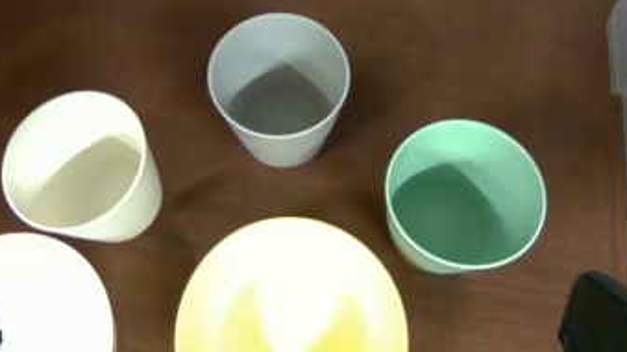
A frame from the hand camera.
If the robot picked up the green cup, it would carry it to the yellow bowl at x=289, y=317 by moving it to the left in the frame.
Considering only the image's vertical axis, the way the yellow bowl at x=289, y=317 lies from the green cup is down.
